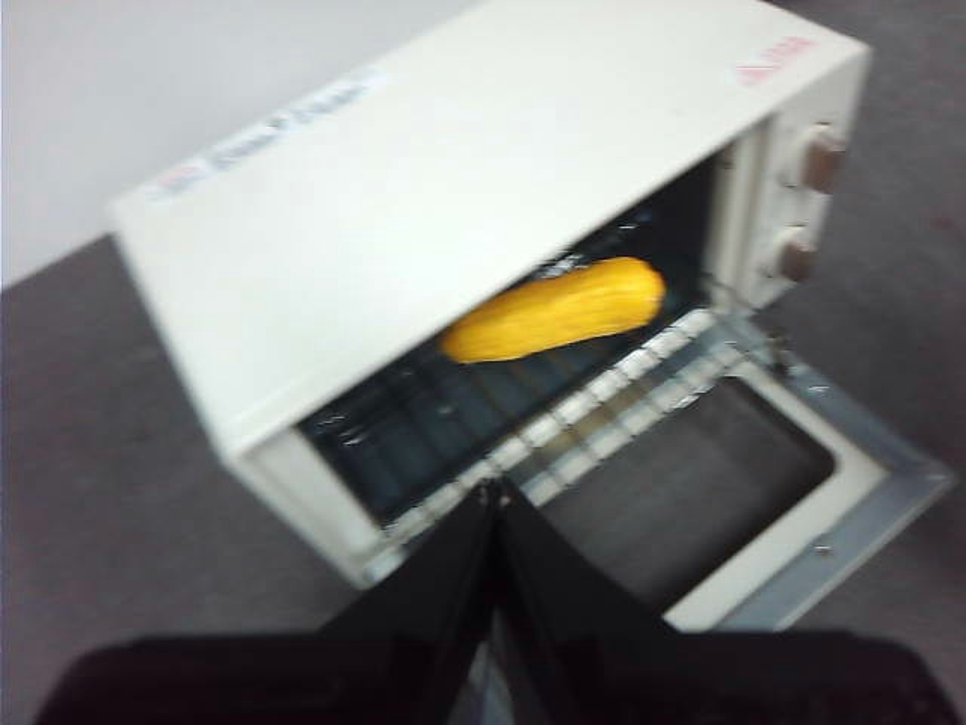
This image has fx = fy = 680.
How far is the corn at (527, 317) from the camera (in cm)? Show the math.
Actual span ≈ 13.2 cm
Opposite edges: (442, 338), (663, 284)
Span in pixels = sqrt((663 - 442)^2 + (338 - 284)^2) = 228 px
Distance = focal length * actual span / span in pixels = 680 * 13.2 / 228 = 39.4 cm
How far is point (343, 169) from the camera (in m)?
0.370
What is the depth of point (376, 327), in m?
0.299
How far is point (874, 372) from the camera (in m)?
0.468
